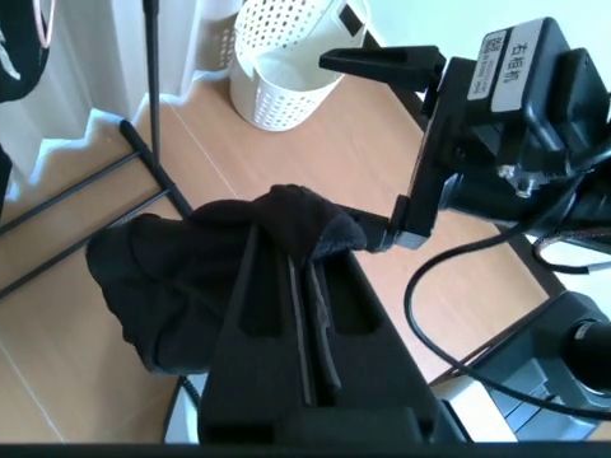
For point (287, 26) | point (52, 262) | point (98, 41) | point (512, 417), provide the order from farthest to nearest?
point (287, 26)
point (52, 262)
point (98, 41)
point (512, 417)

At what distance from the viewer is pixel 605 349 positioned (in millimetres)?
523

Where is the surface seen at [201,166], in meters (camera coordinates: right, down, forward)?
(-0.365, -0.221, 1.433)

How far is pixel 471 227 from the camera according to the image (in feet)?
5.616

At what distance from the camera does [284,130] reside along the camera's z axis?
1.555m

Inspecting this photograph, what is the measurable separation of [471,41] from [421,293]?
34.32 inches

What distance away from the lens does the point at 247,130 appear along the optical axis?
1.527 meters

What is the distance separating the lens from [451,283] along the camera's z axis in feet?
5.372

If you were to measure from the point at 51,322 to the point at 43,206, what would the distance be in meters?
0.358

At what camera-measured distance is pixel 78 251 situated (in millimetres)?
1228

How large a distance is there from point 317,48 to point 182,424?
1293mm

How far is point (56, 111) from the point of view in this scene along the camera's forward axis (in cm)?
110.3

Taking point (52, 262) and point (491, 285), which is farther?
point (491, 285)

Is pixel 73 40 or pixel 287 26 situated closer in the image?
pixel 73 40

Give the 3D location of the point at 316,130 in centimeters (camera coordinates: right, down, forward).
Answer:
(3.6, -38.0, 162.0)

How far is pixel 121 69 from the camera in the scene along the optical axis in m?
1.087

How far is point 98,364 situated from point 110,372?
0.040 metres

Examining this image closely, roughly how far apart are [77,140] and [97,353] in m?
0.692

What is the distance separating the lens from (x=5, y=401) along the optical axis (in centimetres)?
106.9

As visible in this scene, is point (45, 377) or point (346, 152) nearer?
point (45, 377)

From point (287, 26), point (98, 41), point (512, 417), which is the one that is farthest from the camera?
point (287, 26)

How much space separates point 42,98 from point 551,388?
1.231m

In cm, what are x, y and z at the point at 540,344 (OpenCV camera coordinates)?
(29.9, 14.8, 56.9)
